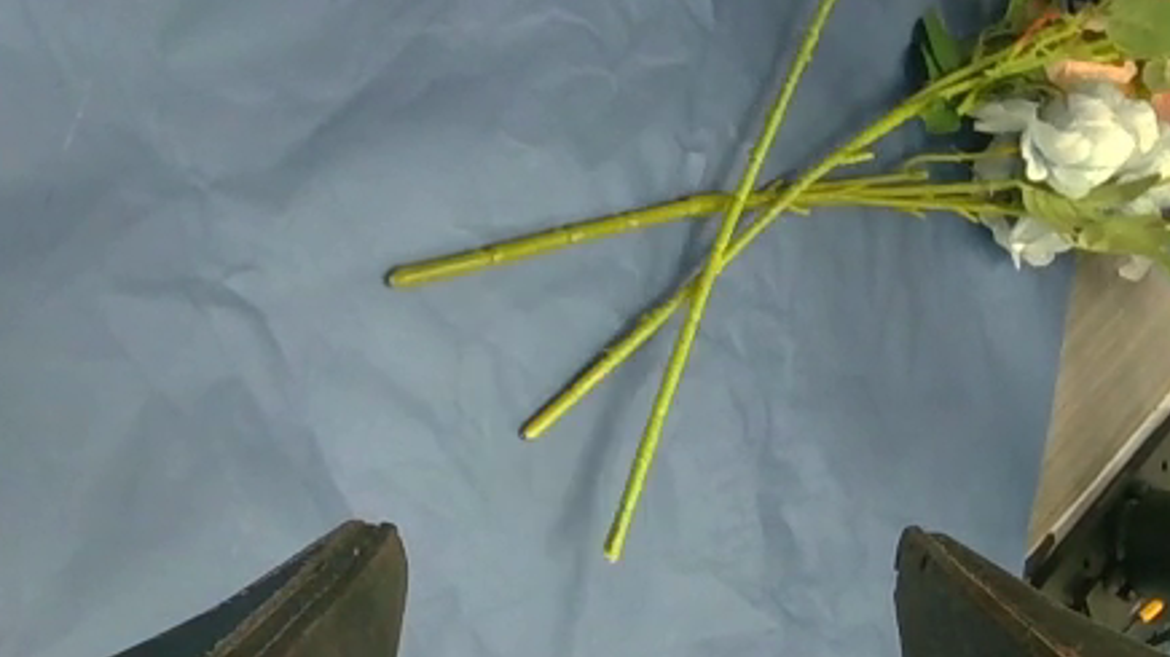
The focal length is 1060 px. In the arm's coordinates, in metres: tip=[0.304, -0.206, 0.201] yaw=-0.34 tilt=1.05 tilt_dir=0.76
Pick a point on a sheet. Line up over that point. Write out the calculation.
Sheet: at (189, 44)
Spot straight below the gripper: (242, 477)
Gap right in the image ≈ -0.017 m
Gap up in the image ≈ 0.116 m
Image right, in the arm's axes = (cos(yaw), sin(yaw)) = (cos(-0.34), sin(-0.34)) = (0.943, -0.333)
Image up, in the arm's axes = (-sin(yaw), cos(yaw)) = (0.333, 0.943)
Move = gap right × image right + gap up × image up = -0.017 × (0.943, -0.333) + 0.116 × (0.333, 0.943) = (0.023, 0.115) m
Target = tip + move = (0.304, -0.206) + (0.023, 0.115) = (0.327, -0.091) m
Distance to move = √(0.023² + 0.115²) = 0.117 m
Lined up to begin with (within 0.02 m)? 0.117 ≥ 0.02, so no
